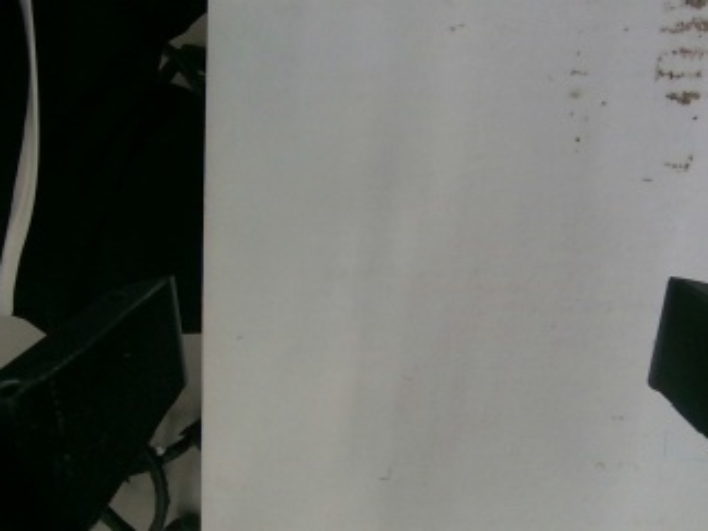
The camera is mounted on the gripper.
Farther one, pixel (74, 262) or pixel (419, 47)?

pixel (74, 262)

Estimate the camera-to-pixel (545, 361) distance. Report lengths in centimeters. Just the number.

24.8

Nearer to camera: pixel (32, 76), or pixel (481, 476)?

pixel (481, 476)

